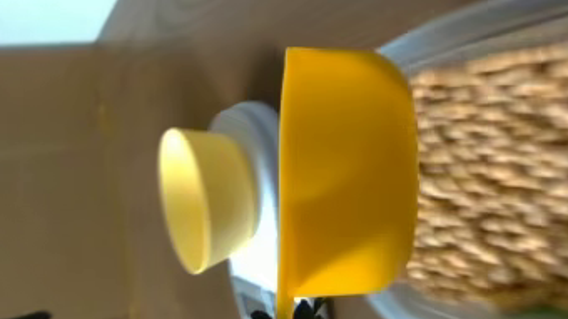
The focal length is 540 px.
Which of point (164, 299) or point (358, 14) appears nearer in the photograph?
point (358, 14)

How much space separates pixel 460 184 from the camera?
0.685 feet

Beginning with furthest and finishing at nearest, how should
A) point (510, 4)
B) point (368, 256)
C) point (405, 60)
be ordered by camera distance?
1. point (405, 60)
2. point (510, 4)
3. point (368, 256)

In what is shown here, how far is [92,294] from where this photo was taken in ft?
3.75

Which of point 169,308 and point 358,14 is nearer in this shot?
point 358,14

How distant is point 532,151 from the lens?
18.6 cm

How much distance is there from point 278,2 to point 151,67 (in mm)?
399

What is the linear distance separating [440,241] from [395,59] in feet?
0.24

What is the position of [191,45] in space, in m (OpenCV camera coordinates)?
(-0.106, -0.129, 0.616)

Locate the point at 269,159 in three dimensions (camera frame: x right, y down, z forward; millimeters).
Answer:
(-11, 0, 403)

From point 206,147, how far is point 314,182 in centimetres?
31.8

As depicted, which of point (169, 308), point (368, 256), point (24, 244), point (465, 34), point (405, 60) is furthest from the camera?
point (24, 244)

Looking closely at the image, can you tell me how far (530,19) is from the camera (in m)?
0.16

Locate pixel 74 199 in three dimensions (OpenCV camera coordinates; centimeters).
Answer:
(-44.6, 8.5, 113.7)

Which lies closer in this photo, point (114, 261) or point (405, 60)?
point (405, 60)

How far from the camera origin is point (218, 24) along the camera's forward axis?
0.54m

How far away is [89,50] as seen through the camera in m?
1.16

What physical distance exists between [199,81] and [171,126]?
5.67 inches

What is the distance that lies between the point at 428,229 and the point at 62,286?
1064mm

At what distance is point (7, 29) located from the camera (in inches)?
39.02

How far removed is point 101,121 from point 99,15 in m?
0.26

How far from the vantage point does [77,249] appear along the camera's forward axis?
1.13m

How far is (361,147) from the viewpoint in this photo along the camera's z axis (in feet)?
0.33
